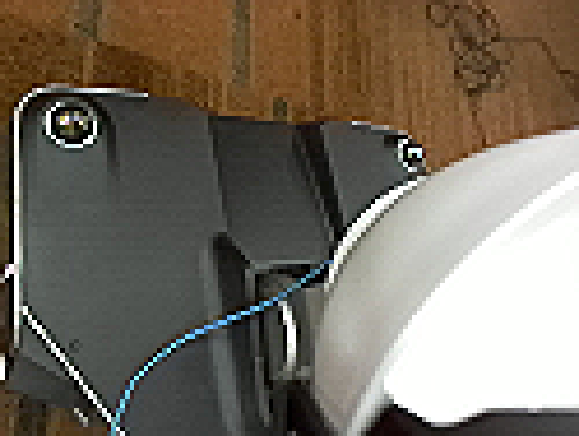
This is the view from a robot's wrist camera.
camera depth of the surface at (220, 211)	49.7 centimeters.
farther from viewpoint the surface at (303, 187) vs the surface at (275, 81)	The surface at (275, 81).
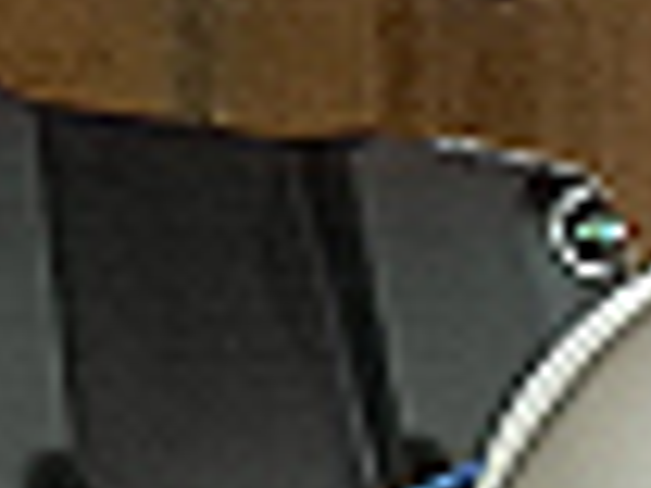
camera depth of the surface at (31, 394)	47.7 centimeters.
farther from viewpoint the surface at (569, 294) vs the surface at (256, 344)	The surface at (569, 294).
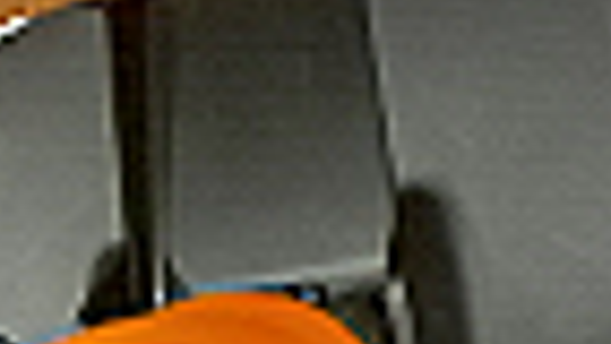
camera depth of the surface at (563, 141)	41.9 centimeters.
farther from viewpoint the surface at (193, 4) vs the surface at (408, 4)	The surface at (193, 4).
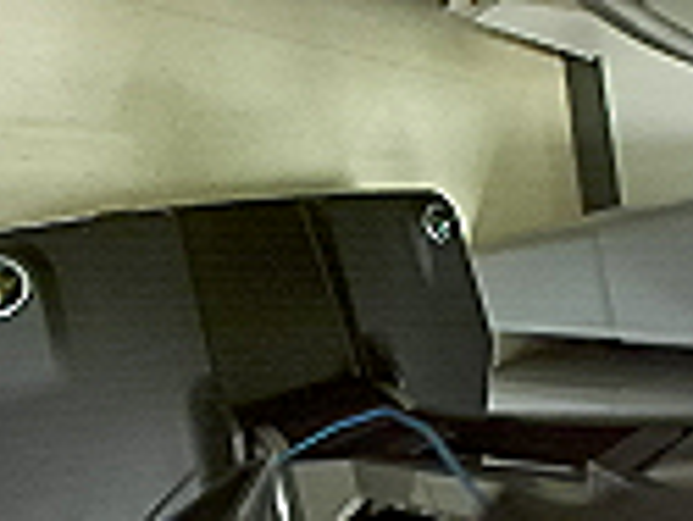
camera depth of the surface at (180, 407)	50.0 centimeters.
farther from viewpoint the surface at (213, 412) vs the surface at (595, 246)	The surface at (595, 246).
